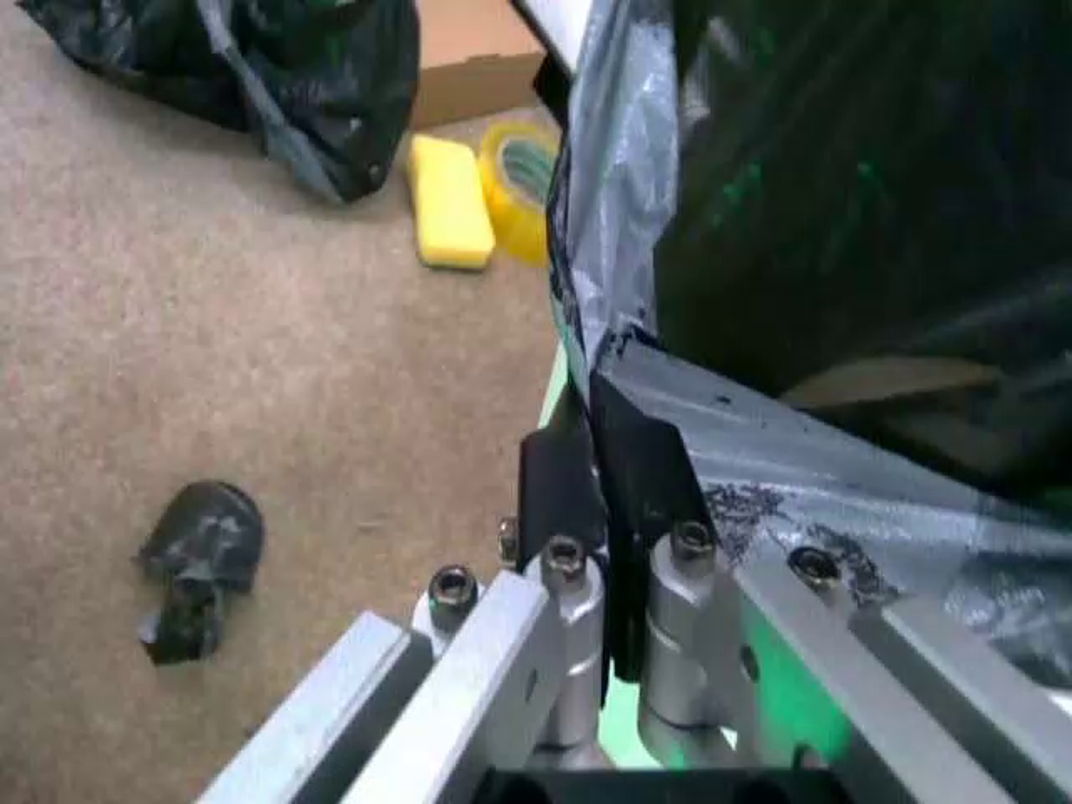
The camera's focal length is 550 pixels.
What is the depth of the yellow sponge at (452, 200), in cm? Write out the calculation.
True size ≈ 6.7 cm
Endpoints: (414, 206), (482, 197)
Size in the image = √((482 − 414)² + (206 − 197)²) = 69 px
Distance = focal length × true size ÷ size in the image = 550 × 6.7 ÷ 69 = 53.4 cm
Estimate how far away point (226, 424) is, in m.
0.372
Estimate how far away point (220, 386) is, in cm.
38.2
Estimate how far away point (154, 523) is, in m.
0.329
